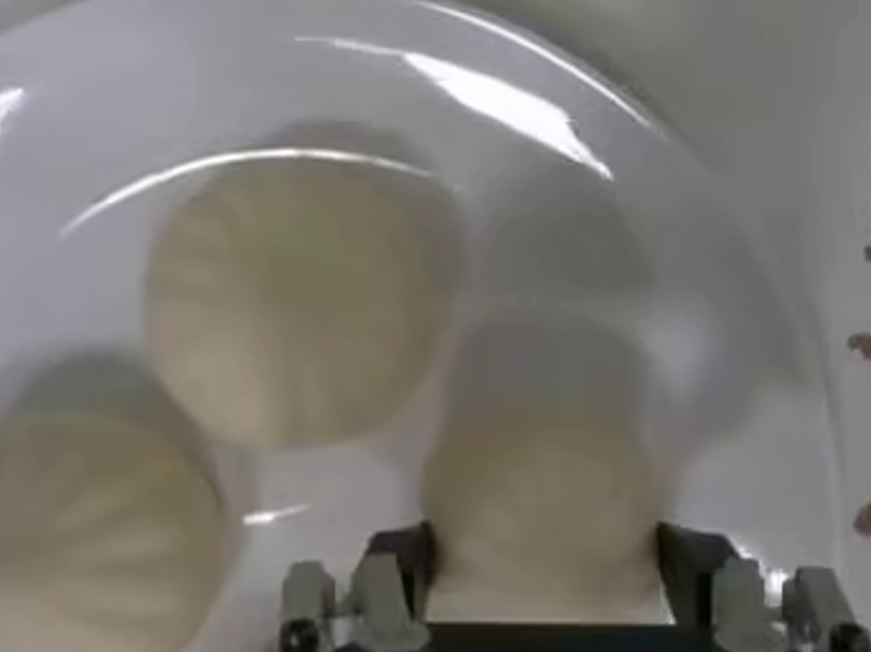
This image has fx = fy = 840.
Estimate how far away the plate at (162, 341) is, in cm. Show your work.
Real span ≈ 17.8 cm
Edge pixels: (42, 18), (268, 622)
Span in pixels = √((268 − 42)² + (622 − 18)²) = 645 px
Distance = focal length × real span / span in pixels = 840 × 17.8 / 645 = 23.2 cm
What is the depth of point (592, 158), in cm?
24.2
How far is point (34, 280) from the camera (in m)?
0.231
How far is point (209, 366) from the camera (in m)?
0.220
